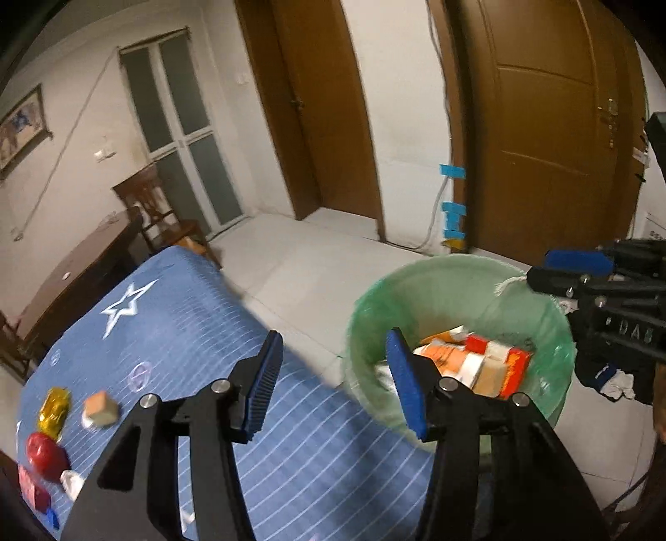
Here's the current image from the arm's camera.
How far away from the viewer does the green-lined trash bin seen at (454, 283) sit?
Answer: Around 31.7cm.
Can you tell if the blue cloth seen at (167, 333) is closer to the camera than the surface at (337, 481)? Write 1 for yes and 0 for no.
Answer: 0
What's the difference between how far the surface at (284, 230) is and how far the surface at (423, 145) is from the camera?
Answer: 106.8cm, approximately.
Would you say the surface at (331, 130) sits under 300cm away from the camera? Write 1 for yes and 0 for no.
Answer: 1
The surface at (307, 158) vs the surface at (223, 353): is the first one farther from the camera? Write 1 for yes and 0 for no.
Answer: 1
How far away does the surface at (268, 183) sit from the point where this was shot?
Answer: I'd estimate 217.8cm.
